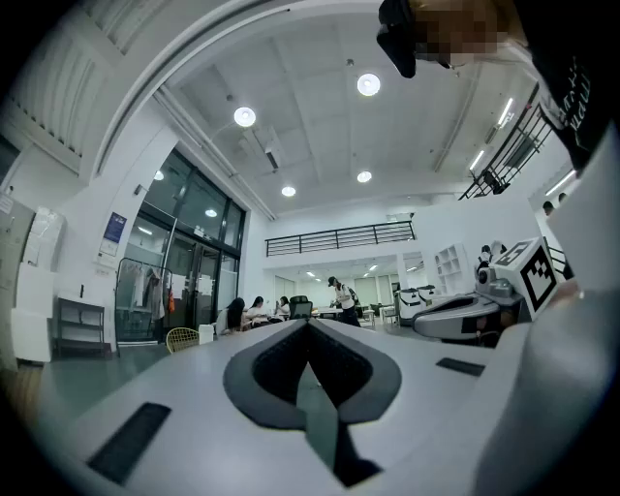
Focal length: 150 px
A string stretched from the spot at (236, 148) to the spot at (428, 215) would measure 20.9 feet.
The camera sees the spot at (351, 223) at a depth of 18.2 feet.
Judging by eye, the spot at (255, 170) is 15.5 feet from the camera.
